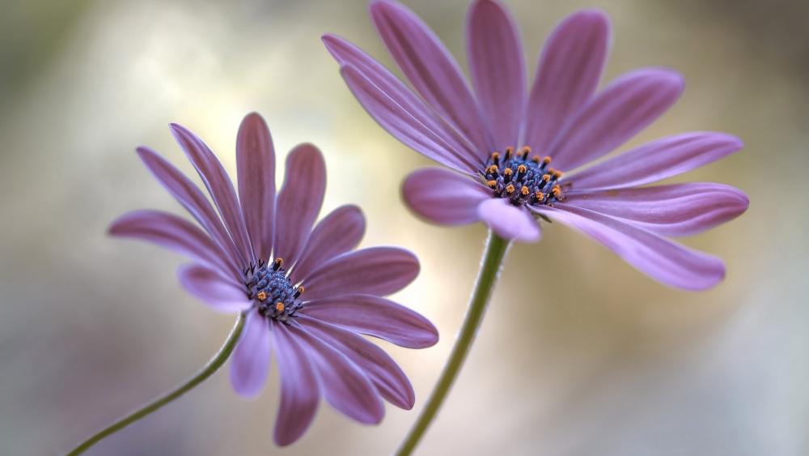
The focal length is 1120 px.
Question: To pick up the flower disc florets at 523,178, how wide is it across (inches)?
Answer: roughly 0.5 in

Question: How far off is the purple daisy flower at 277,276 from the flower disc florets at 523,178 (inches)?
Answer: 1.7 in

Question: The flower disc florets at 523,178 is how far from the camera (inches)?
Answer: About 7.2 in from the camera.

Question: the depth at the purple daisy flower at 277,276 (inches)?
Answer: 6.7 in from the camera.

